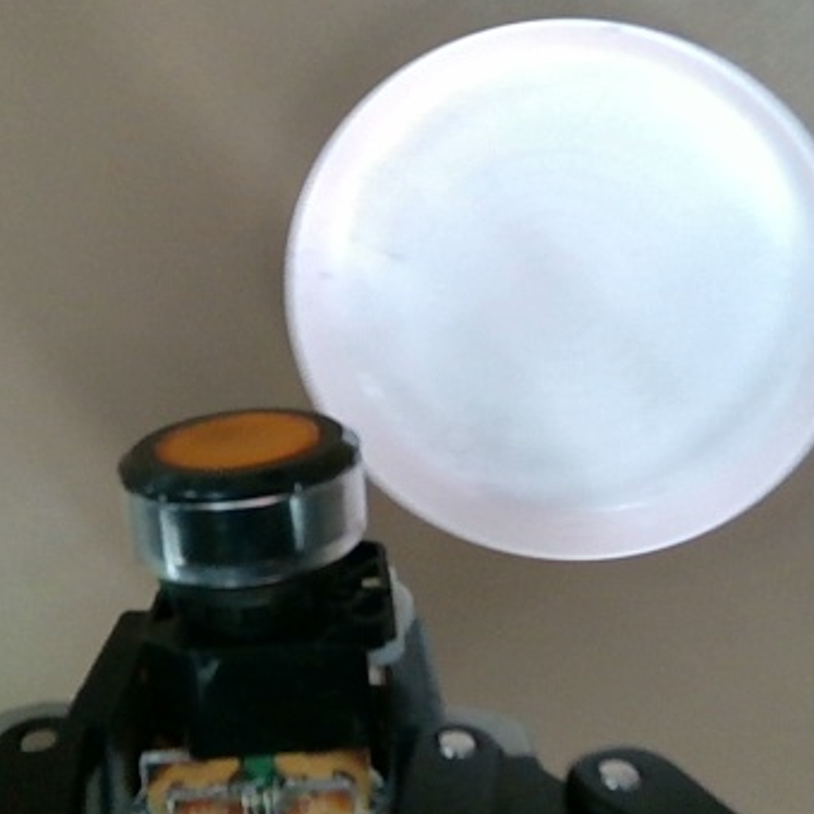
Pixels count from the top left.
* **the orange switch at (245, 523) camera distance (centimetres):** 12.5
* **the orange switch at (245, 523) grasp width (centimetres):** 3.4
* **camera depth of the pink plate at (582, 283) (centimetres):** 31.6
